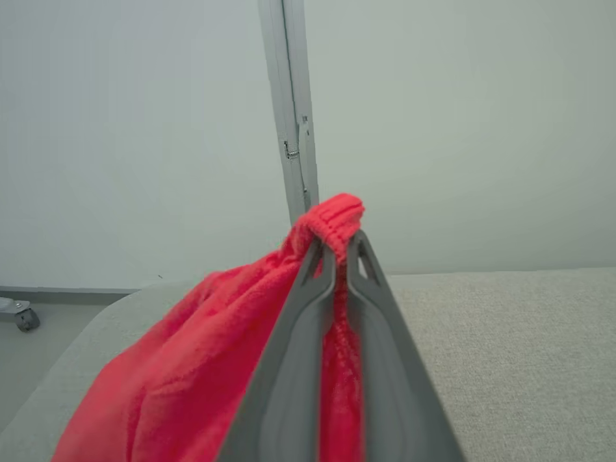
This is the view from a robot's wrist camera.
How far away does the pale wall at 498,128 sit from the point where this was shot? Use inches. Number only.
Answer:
19.4
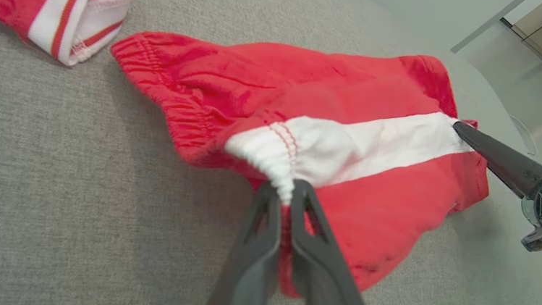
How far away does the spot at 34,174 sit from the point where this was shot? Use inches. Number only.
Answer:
5.5
